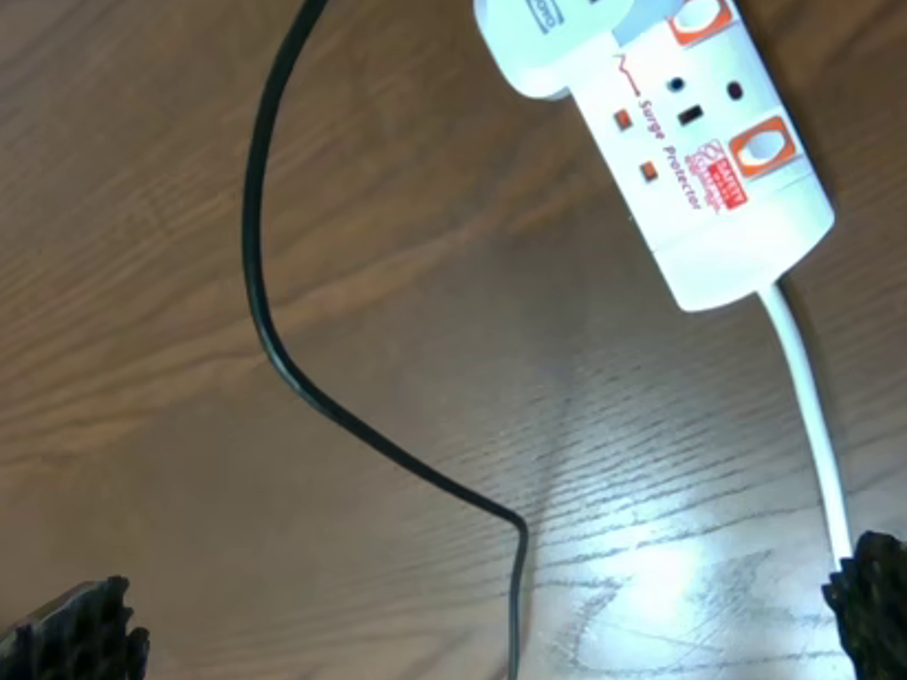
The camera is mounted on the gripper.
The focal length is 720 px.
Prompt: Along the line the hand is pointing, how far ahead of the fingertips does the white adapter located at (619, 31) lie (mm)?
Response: 190 mm

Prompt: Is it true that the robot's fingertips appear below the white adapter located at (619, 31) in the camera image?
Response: yes

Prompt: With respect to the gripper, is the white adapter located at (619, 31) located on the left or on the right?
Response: right

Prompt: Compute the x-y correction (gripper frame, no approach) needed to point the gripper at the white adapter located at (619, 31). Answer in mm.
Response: right by 53 mm; up by 71 mm

